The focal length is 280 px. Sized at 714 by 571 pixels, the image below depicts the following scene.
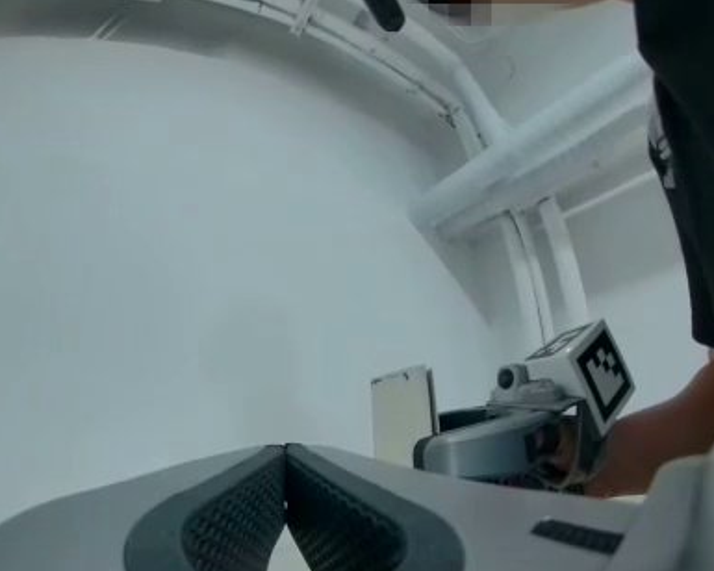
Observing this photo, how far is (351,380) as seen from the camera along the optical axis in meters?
0.89

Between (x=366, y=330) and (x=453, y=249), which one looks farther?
(x=453, y=249)

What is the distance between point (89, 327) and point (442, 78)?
6.639 ft

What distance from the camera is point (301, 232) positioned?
969 mm

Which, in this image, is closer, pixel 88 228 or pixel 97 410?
pixel 97 410

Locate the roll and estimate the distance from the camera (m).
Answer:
[405,412], 0.192 m

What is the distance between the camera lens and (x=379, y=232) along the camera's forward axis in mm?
1228

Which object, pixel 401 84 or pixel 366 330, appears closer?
pixel 366 330

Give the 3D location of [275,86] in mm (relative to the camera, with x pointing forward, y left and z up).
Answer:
(1213, 348, 998)

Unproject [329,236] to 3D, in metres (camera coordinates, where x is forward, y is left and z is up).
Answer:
(1.042, 0.099, 0.184)

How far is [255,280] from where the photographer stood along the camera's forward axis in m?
0.80

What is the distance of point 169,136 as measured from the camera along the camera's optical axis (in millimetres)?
784

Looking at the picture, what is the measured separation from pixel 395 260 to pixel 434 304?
0.28m

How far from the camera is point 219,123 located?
93.2 centimetres

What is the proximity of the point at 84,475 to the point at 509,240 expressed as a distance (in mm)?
1790

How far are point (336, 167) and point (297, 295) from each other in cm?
66.5

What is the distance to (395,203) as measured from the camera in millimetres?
1390

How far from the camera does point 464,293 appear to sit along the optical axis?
1.50m
